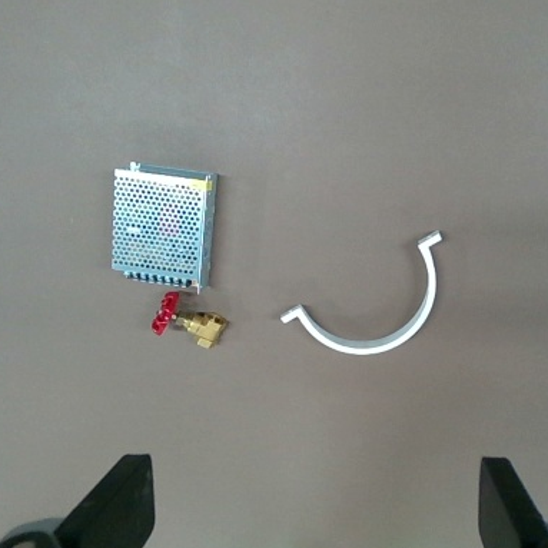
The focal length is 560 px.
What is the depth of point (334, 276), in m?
0.629
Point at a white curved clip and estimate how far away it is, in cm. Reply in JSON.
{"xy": [389, 342], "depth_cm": 62.1}
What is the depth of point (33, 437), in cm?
69.4
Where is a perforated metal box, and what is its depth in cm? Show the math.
Location: (163, 203)
Edge pixels: (157, 282), (166, 168)
Apparent size = √((166 − 157)² + (282 − 168)²) = 114 px
Physical size ≈ 12.4 cm
Depth = focal length × physical size ÷ apparent size = 560 × 12.4 ÷ 114 = 60.9 cm
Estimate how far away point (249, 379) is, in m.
0.663
